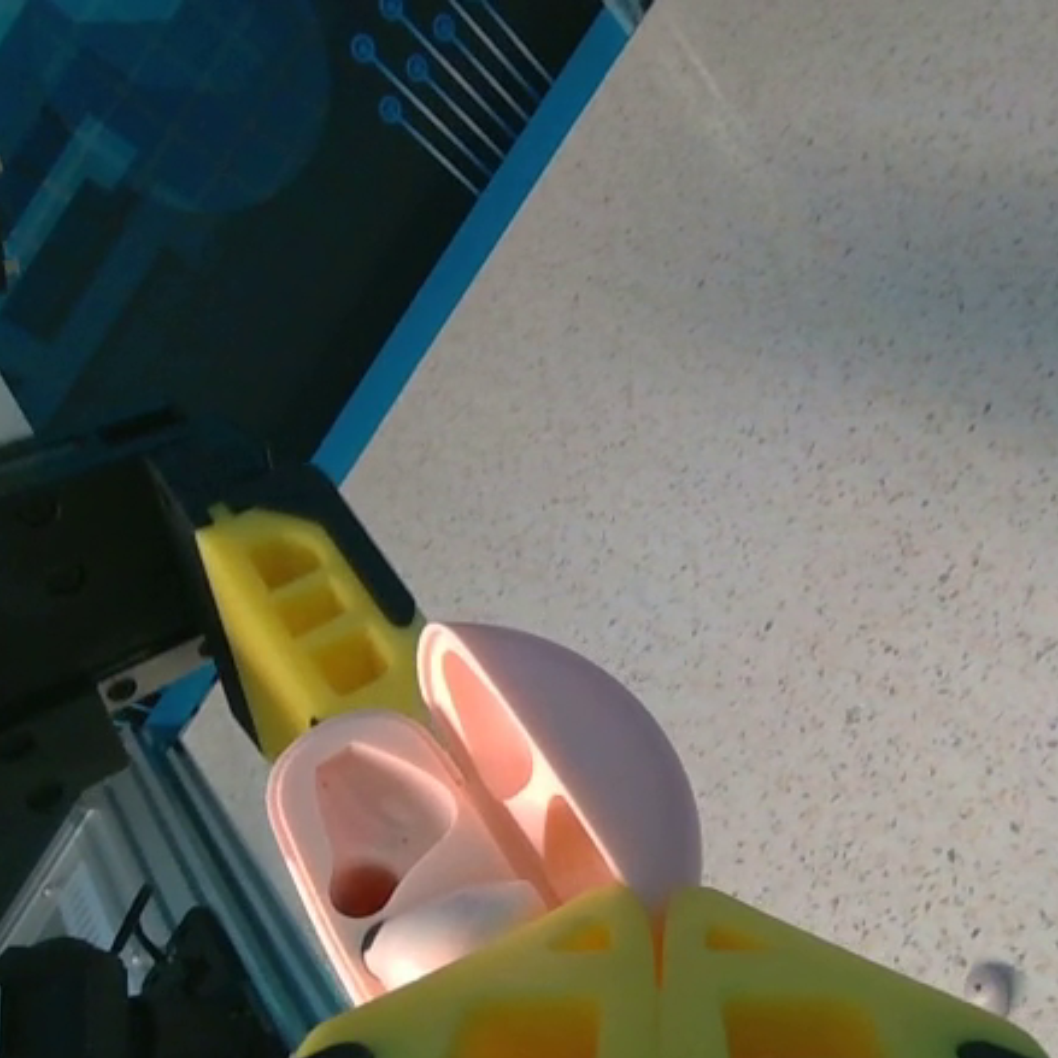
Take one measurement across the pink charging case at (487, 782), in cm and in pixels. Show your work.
Physical size ≈ 4.4 cm
Endpoints: (283, 851), (658, 726)
Size in pixels = √((658 − 283)² + (851 − 726)²) = 395 px
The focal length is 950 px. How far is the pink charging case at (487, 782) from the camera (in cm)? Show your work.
Distance from the camera = focal length × physical size ÷ size in pixels = 950 × 4.4 ÷ 395 = 10.6 cm
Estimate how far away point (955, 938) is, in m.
0.355
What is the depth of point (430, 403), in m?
0.686
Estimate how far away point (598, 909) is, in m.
0.084
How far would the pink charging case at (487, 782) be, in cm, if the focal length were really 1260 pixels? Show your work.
Distance from the camera = focal length × physical size ÷ size in pixels = 1260 × 4.4 ÷ 395 = 14.0 cm
